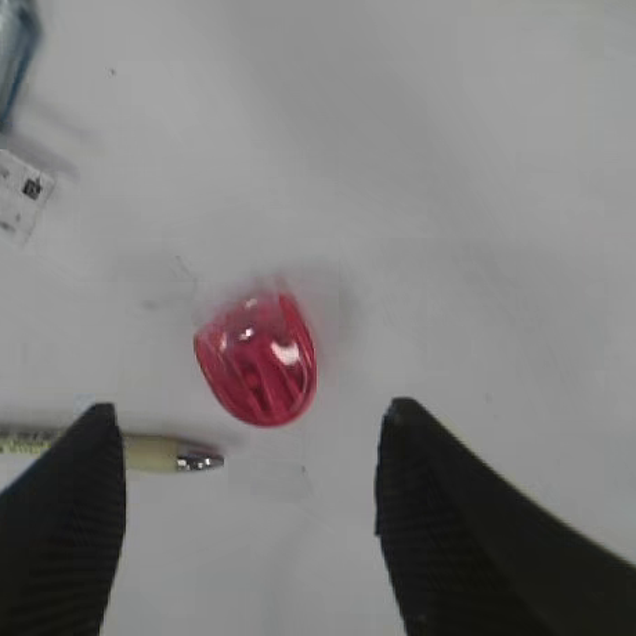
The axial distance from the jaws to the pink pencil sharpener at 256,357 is 0.094 m.
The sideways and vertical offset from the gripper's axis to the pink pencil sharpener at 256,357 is 0.005 m right and 0.044 m down.
